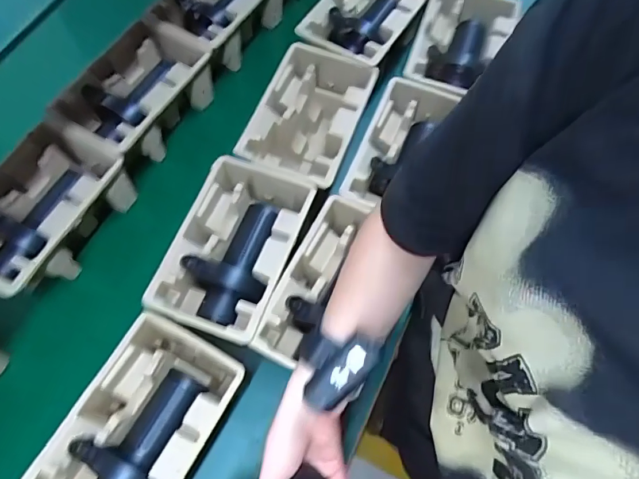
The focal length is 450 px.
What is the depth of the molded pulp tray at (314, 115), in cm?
67.9
